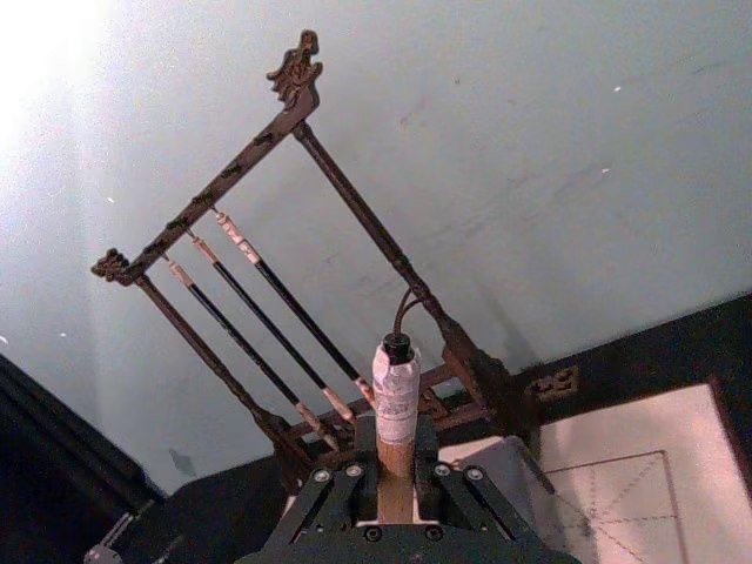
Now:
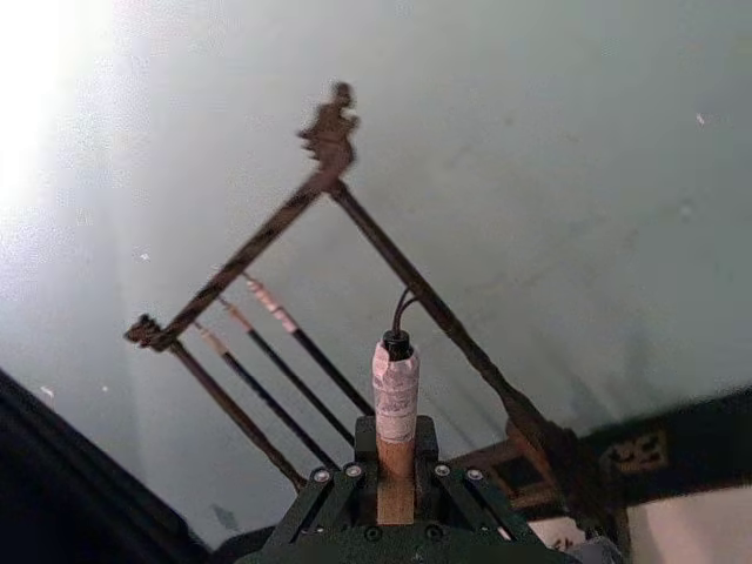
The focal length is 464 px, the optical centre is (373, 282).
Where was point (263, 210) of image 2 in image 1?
[229, 156]
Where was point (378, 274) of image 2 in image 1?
[337, 221]
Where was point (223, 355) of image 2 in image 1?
[189, 287]
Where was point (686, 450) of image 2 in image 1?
[593, 379]
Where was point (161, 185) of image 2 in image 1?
[127, 125]
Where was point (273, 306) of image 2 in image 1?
[238, 238]
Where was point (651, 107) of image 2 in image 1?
[580, 76]
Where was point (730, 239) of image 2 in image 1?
[638, 197]
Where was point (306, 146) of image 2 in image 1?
[273, 88]
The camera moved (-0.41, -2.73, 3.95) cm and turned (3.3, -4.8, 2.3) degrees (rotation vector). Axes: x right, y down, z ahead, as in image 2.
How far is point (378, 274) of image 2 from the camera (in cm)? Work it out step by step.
Match in image 1: (337, 221)
Lens distortion: small
With the camera's turn undone = (337, 221) rotated by (-3.3, 4.8, -2.3) degrees = (374, 249)
Parallax in y = 249 - 274 = -25 px
Pixels from centre = 249 - 282 = -33 px
Depth = (focal length · move down - pixels from centre · move ahead) / parallax = (464 · (-2.73) - (-33) · 3.95) / (-25) = (-1266.72 - (-130.35)) / (-25) = -1136.37 / (-25) = 45.5 cm
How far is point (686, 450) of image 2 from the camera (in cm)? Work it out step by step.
Match in image 1: (593, 379)
Lens distortion: small
With the camera's turn undone = (593, 379) rotated by (-3.3, 4.8, -2.3) degrees = (651, 402)
Parallax in y = 402 - 450 = -48 px
Pixels from centre = 402 - 282 = 120 px
Depth = (focal length · move down - pixels from centre · move ahead) / parallax = (464 · (-2.73) - 120 · 3.95) / (-48) = (-1266.72 - 474) / (-48) = -1740.72 / (-48) = 36.3 cm
